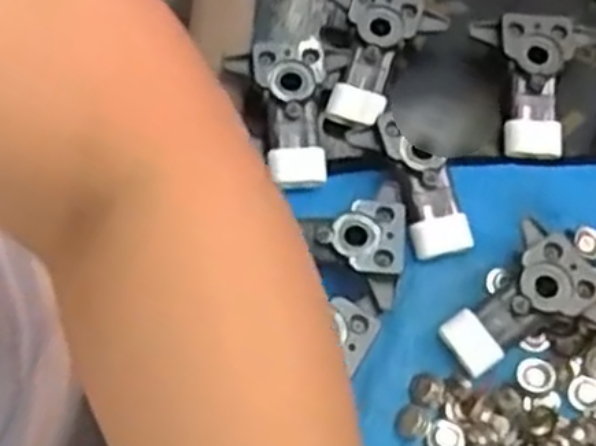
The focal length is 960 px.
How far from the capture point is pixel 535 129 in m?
0.451

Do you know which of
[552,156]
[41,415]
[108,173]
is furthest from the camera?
[552,156]

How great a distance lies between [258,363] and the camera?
27.0cm

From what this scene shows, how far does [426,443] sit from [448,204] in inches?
4.19

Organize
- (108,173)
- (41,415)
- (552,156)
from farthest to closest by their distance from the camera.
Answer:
(552,156) → (41,415) → (108,173)

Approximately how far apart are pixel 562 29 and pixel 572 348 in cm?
14.9

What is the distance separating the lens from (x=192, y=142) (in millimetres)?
259

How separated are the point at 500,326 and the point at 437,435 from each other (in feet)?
0.174

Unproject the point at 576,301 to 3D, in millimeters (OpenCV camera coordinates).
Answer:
(115, 33, 405)

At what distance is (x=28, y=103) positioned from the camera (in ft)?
0.813

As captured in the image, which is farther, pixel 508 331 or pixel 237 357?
pixel 508 331

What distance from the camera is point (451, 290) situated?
0.424m

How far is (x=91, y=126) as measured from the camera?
0.828 feet

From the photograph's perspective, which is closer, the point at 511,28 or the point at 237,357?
the point at 237,357

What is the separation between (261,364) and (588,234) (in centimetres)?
21.5

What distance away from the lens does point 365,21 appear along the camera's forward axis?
1.480ft

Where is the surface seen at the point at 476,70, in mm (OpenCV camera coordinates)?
(88, -76, 480)

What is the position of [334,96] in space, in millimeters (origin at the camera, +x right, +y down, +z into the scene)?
(17, -59, 448)

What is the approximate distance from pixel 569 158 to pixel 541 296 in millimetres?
80

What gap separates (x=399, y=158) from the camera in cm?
42.2

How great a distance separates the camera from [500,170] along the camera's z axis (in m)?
0.444

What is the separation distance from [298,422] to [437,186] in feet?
0.607

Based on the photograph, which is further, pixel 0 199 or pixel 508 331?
pixel 508 331
